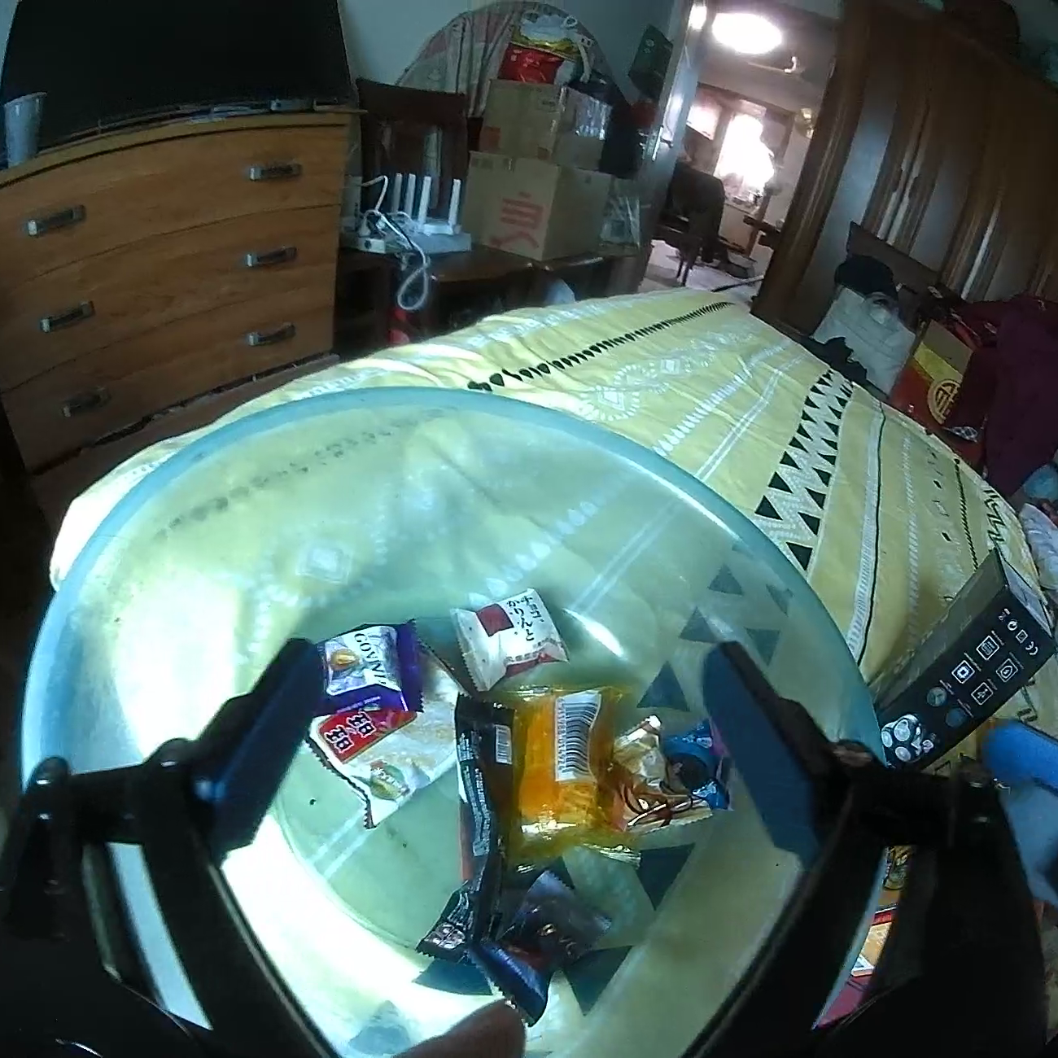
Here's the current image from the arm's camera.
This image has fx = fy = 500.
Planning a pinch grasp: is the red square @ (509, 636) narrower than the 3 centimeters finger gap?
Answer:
no
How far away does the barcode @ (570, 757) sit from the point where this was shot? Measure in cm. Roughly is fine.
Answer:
22
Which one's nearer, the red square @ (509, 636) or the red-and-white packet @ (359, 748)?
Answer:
red-and-white packet
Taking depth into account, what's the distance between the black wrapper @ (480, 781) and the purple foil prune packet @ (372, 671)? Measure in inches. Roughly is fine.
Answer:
3
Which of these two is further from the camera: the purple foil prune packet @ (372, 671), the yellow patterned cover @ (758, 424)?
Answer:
yellow patterned cover
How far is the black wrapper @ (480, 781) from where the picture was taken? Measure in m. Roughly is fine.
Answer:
0.22
